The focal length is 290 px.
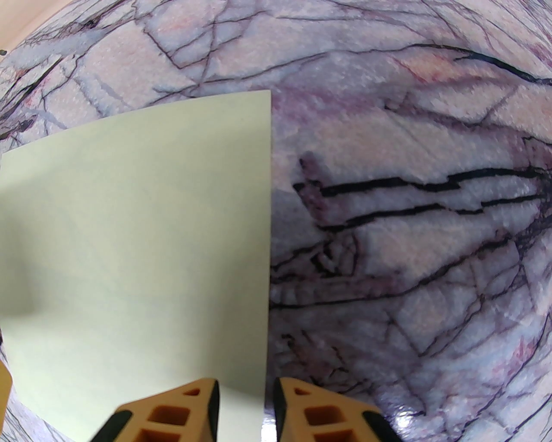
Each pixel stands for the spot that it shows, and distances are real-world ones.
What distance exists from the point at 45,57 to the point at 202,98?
0.161 meters

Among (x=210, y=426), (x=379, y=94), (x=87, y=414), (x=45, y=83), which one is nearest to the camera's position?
(x=210, y=426)

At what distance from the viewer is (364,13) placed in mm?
94

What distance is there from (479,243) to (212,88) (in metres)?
0.120

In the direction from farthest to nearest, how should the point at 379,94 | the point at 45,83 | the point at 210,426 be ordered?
the point at 45,83, the point at 379,94, the point at 210,426

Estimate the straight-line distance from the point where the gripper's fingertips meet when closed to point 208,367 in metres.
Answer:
0.022

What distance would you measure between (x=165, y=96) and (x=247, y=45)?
42mm

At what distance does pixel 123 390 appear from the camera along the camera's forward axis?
0.109m

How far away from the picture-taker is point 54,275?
0.122 metres

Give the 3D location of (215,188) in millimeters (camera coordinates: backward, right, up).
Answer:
(-104, -12, 13)

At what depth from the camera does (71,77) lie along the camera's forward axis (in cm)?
13.1

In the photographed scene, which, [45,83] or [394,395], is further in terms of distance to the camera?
[45,83]

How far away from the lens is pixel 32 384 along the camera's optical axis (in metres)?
0.128

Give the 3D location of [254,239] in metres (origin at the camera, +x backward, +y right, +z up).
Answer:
(-0.099, 0.002, -0.005)

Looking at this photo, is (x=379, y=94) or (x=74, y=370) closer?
(x=379, y=94)

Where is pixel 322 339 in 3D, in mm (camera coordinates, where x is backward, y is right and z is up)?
(-92, 25, -40)

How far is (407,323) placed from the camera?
8.5 centimetres

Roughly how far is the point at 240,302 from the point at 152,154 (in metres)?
0.068

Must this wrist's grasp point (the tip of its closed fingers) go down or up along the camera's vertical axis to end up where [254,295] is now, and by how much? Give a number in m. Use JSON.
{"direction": "up", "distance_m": 0.024}

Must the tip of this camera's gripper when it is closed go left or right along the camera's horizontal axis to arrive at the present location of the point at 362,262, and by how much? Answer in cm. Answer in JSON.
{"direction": "right", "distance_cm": 3.5}

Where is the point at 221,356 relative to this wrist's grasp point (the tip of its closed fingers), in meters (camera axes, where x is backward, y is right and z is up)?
(-0.009, -0.013, 0.000)

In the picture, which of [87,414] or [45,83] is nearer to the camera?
[87,414]

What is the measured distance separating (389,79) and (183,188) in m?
0.091

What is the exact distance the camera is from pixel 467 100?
82 millimetres

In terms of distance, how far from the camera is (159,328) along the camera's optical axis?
106 mm

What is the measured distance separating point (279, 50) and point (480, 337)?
0.462 feet

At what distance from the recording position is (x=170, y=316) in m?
0.105
